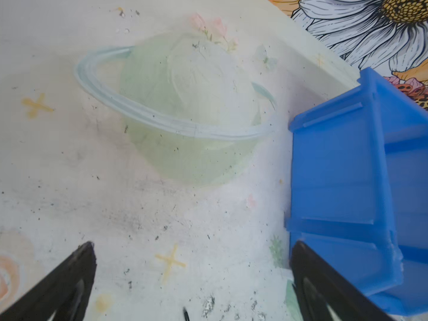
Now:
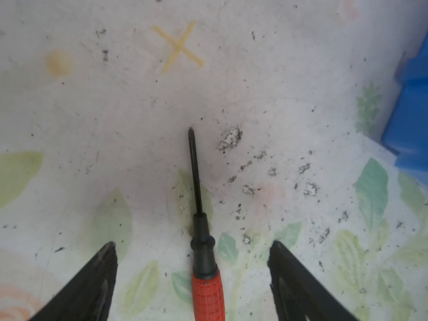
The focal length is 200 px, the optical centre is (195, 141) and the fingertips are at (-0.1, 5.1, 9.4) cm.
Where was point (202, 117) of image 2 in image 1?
[190, 298]
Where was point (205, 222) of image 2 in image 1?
out of view
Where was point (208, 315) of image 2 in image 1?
out of view
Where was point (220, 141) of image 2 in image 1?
[203, 310]
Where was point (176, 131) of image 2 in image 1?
[176, 315]
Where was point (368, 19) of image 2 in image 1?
[262, 203]
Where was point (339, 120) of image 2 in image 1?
[264, 265]
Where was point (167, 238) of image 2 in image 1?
out of view
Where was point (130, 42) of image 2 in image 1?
[143, 270]
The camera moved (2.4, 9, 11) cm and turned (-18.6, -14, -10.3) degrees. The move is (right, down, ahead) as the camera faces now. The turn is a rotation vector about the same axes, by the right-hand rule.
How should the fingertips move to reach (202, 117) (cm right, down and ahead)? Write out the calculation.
In image 1: (190, 298)
Lens distortion: small, but non-square pixels can throw off triangulation
Depth by eye ~ 12.1 cm
Right of the camera = (x - centre x) * depth / focal length = (202 - 195) * 12.1 / 200 = 0.4 cm
Down from the camera = (y - centre y) * depth / focal length = (117 - 141) * 12.1 / 200 = -1.5 cm
Offset = (right, down, depth) - fingertips = (0.4, -1.5, 12.1) - (-0.1, 5.1, 9.4) = (0.5, -6.6, 2.7) cm
Is that point where the fingertips would close? no
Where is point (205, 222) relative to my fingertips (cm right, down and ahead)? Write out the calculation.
In image 1: out of view, so can't triangulate
Depth by eye ~ 12.1 cm
Right of the camera ~ 0.7 cm
Down from the camera ~ 4.6 cm
Offset = (right, down, depth) - fingertips = (0.7, 4.6, 12.1) - (-0.1, 5.1, 9.4) = (0.8, -0.5, 2.7) cm
Is that point where the fingertips would close? no
